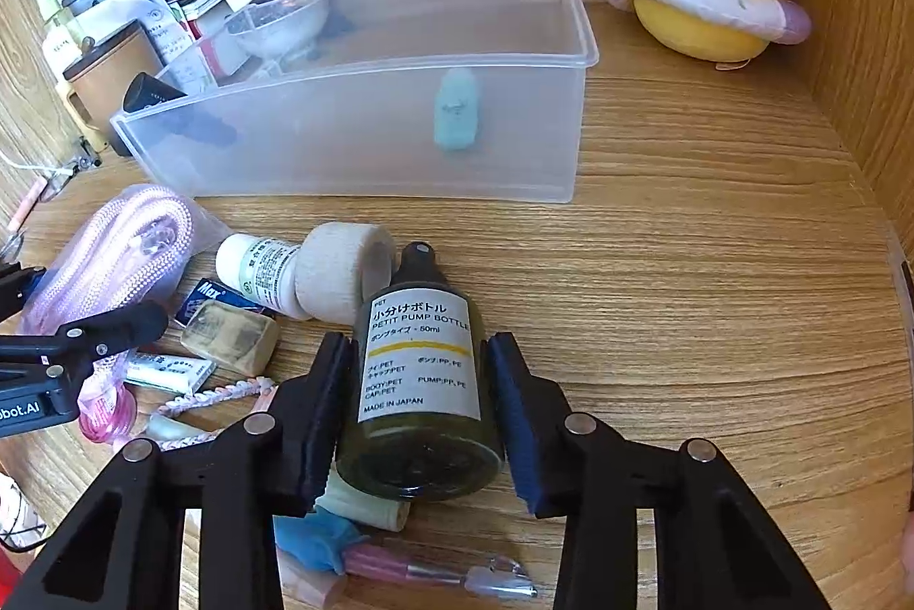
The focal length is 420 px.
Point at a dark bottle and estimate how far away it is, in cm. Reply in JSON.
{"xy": [421, 430], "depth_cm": 8.1}
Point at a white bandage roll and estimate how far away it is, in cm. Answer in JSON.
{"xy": [342, 262], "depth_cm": 13.8}
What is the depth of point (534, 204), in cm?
18.3
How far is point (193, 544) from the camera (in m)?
0.108
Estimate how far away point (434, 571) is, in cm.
8.7
